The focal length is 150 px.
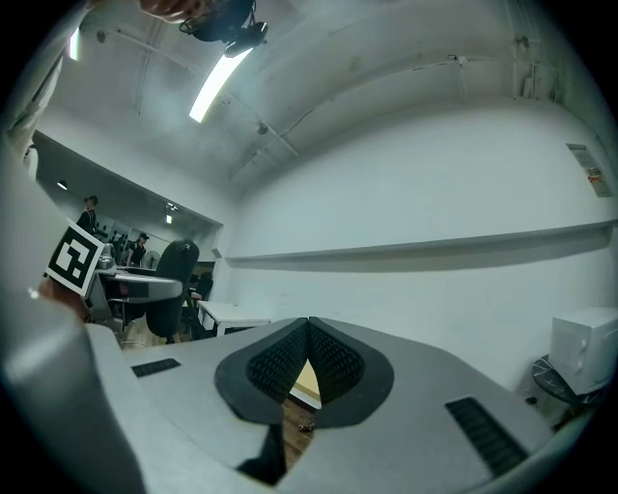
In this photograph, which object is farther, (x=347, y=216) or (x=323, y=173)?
(x=323, y=173)

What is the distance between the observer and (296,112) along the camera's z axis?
156.8cm

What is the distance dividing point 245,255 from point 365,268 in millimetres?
1695

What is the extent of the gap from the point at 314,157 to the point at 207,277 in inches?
118.56

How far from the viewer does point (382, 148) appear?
116.3 cm

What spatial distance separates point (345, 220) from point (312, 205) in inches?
18.10

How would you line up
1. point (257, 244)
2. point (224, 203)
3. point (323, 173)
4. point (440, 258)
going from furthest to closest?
point (224, 203)
point (257, 244)
point (323, 173)
point (440, 258)

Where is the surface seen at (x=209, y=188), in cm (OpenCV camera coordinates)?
(-210.9, -122.1, 261.5)

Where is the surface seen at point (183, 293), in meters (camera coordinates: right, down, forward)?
(-0.202, 0.077, 0.187)

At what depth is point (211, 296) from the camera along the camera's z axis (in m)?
2.46

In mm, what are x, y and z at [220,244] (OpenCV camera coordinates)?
(-1762, -31, 2657)

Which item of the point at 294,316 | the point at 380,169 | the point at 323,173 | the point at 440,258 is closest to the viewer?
the point at 440,258

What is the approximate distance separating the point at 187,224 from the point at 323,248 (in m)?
7.80

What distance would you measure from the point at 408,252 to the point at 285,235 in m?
1.21

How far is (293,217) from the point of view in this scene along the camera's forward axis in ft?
5.36

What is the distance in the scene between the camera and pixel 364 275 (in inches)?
42.99

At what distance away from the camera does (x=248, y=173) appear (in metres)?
2.66

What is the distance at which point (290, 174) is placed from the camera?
2.05 meters

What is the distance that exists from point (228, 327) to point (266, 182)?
7.697 feet

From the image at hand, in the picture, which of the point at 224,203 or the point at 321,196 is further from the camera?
the point at 224,203

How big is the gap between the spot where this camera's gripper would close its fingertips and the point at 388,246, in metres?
0.99

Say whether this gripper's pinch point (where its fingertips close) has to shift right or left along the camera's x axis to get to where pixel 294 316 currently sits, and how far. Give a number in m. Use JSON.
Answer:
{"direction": "left", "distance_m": 0.140}

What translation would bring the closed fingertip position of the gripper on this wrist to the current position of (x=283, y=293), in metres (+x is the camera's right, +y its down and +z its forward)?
(-0.274, 0.478, 1.455)

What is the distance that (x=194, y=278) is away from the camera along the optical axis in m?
2.96

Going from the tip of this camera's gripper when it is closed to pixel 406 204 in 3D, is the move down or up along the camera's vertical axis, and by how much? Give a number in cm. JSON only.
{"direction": "up", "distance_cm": 35.1}

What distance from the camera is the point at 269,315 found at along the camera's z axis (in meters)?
1.58

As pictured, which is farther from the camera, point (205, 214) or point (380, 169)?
point (205, 214)
